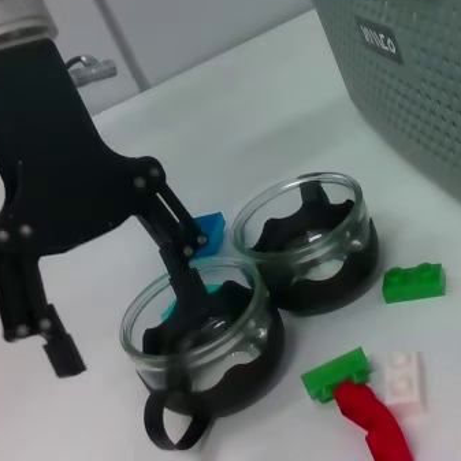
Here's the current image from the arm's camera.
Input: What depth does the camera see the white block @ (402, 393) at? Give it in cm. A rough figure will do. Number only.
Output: 37
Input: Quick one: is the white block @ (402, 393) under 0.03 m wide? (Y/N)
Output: Y
